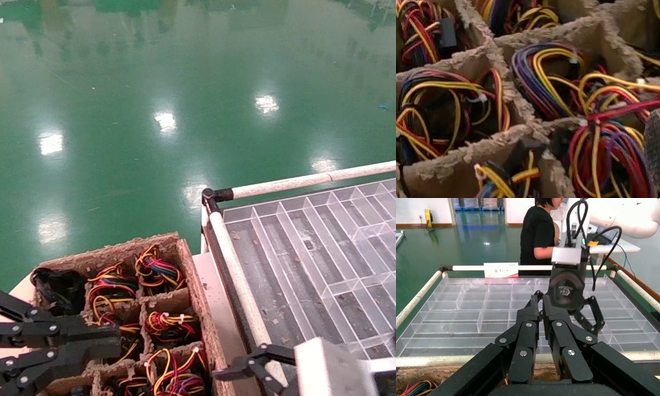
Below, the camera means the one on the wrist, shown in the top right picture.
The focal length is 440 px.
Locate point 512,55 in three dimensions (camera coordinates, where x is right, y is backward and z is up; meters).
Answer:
(-0.011, -0.297, 0.030)

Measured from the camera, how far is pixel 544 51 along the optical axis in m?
0.314

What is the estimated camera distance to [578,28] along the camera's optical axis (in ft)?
1.093

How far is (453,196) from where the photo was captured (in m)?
0.274

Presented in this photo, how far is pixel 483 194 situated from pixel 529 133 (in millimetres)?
60

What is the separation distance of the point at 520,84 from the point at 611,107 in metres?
0.068

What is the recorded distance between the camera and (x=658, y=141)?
0.145m

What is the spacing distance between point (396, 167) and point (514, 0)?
0.571 ft

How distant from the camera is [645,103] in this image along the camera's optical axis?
0.233 metres

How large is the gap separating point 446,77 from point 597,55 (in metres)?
0.131

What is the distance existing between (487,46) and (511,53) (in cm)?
2.1

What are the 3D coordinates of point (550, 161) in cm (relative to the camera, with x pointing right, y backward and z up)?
(1.2, -25.5, -3.6)

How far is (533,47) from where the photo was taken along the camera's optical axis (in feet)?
1.012

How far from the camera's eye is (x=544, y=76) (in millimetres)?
290

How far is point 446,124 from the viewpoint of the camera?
12.89 inches

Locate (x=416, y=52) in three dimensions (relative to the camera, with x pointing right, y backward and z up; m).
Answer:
(-0.081, -0.307, 0.034)

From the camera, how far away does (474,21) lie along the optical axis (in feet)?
1.075
